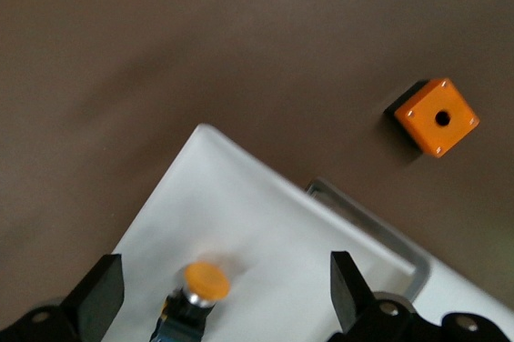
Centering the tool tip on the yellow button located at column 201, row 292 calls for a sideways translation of 1.1 inches left.
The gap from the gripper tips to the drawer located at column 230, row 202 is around 4.8 inches.
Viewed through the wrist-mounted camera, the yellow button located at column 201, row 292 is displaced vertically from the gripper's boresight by 3.5 inches down.
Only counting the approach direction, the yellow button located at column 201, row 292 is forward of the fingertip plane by 4.6 inches.
